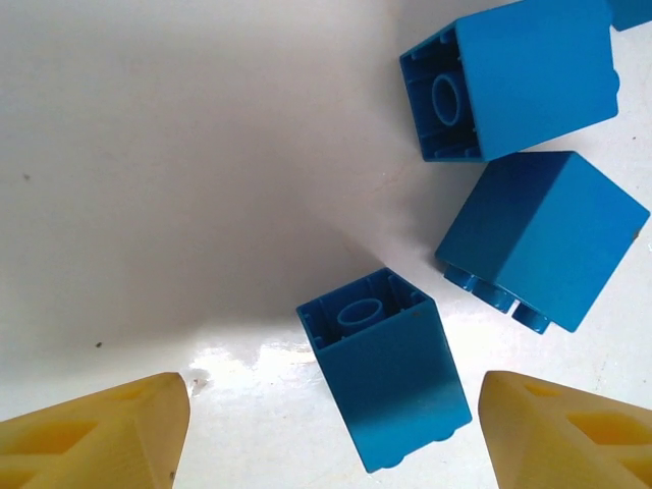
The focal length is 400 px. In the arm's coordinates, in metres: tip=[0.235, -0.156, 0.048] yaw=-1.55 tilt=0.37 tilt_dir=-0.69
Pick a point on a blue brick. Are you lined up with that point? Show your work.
Blue brick: pixel (374, 331)
Where the gripper would land: (331, 389)
Error right in the picture: about 0.010 m
Error up in the picture: about 0.014 m
Picture right, in the arm's axes = (cos(yaw), sin(yaw)) = (cos(-1.55), sin(-1.55)) = (0.021, -1.000)
Picture up, in the arm's axes = (-sin(yaw), cos(yaw)) = (1.000, 0.021)
Move = error right * picture right + error up * picture up = 0.010 * (0.021, -1.000) + 0.014 * (1.000, 0.021) = (0.014, -0.010) m
Goal = tip + move = (0.235, -0.156) + (0.014, -0.010) = (0.249, -0.166) m
Length of the move = sqrt(0.014^2 + (-0.010)^2) = 0.017 m
Lined up (within 0.02 m)? 0.017 < 0.02, so yes
